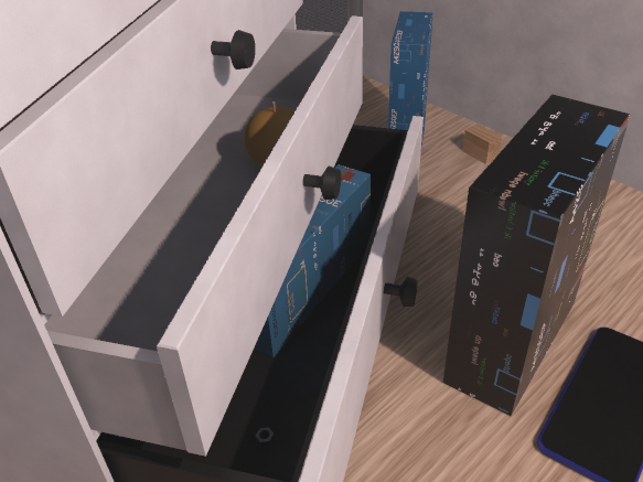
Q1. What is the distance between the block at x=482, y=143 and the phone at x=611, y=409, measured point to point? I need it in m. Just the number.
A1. 0.389

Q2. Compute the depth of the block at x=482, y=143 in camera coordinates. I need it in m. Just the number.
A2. 0.824

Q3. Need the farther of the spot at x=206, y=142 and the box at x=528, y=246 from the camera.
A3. spot at x=206, y=142

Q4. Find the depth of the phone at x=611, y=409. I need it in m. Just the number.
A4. 0.538

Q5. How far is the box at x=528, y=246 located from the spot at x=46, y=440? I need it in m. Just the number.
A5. 0.338

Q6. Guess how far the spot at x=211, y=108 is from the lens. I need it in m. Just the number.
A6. 0.490

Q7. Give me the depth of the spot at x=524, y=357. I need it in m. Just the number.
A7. 0.498

